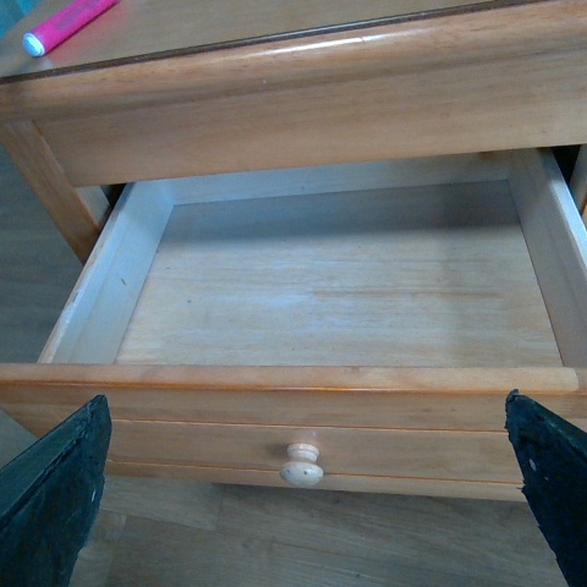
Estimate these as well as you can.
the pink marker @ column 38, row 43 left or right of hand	left
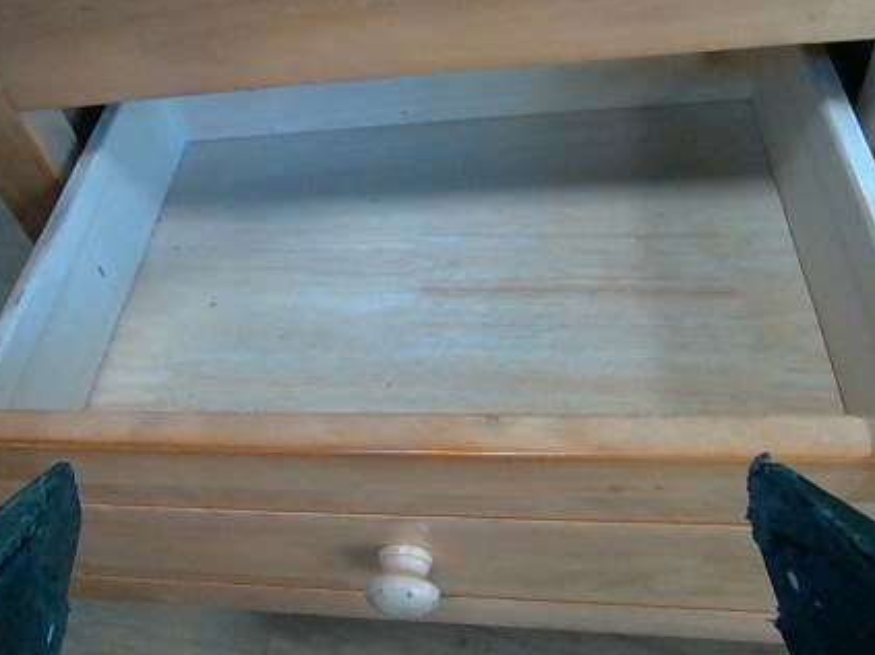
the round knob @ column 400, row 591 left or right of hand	right
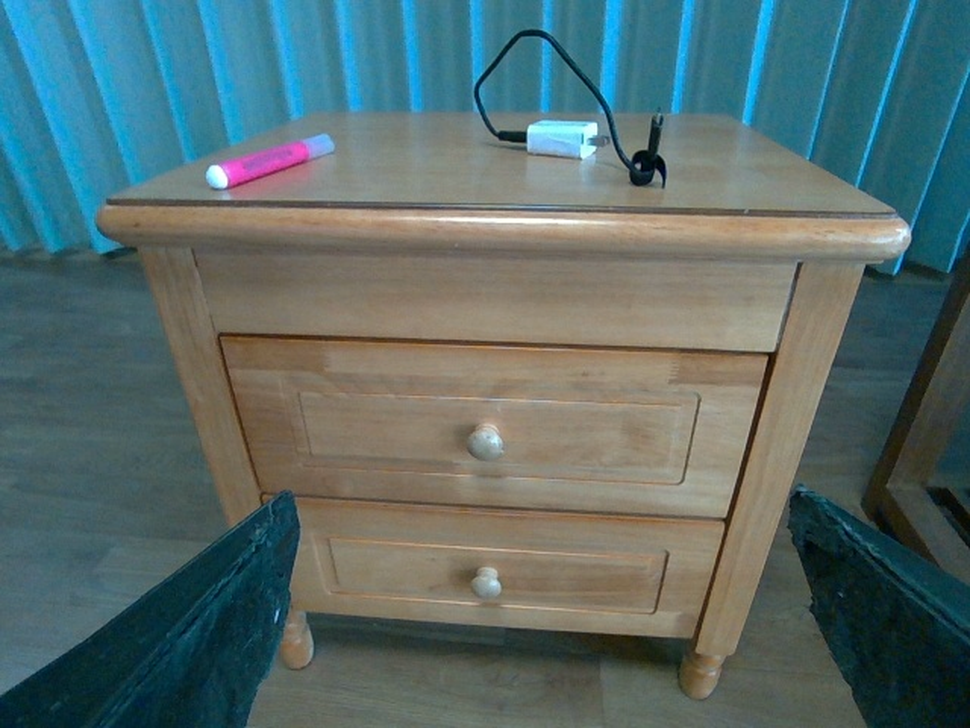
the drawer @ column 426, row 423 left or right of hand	left
